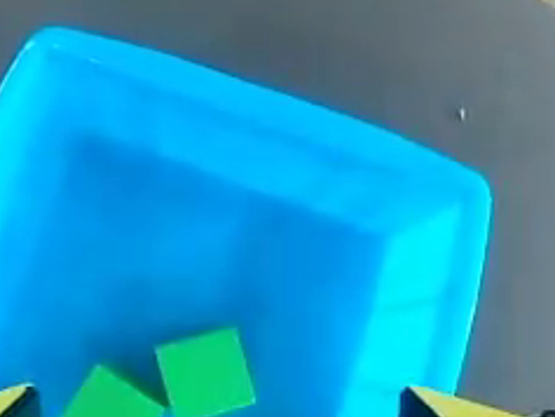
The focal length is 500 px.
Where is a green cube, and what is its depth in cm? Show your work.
Pixel: (204, 366)
Edge pixels: (164, 387), (248, 363)
Size in pixels = √((248 - 164)² + (387 - 363)²) = 87 px
True size ≈ 3.0 cm
Depth = focal length × true size / size in pixels = 500 × 3.0 / 87 = 17.2 cm
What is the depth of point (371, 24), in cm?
24.8
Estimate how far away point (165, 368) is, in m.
0.16
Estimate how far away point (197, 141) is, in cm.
18.4
